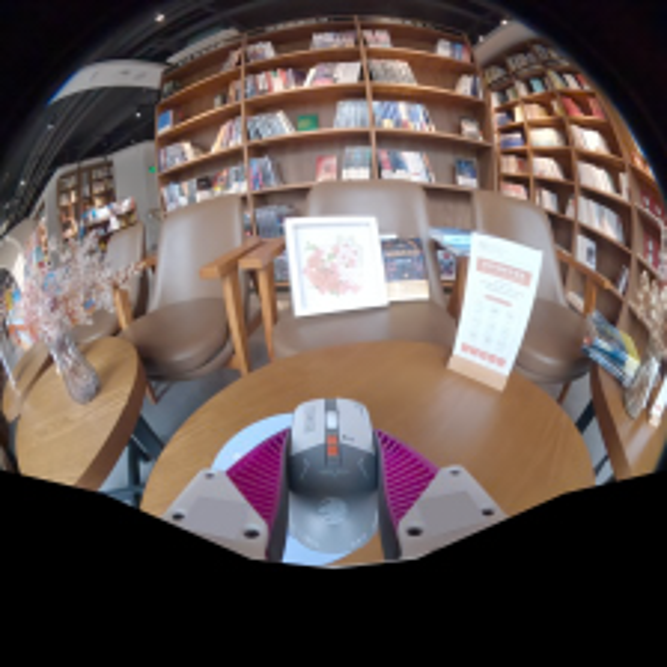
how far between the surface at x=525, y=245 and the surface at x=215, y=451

It comes to 117.8 centimetres.

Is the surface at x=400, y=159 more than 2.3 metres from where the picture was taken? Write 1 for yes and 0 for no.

0

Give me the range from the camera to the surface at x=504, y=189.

245.6 centimetres, roughly.

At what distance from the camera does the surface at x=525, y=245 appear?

Around 79.9 centimetres.

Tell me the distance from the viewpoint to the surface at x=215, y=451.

28.1 centimetres or so.

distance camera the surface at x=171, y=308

Depth: 90.8 centimetres.

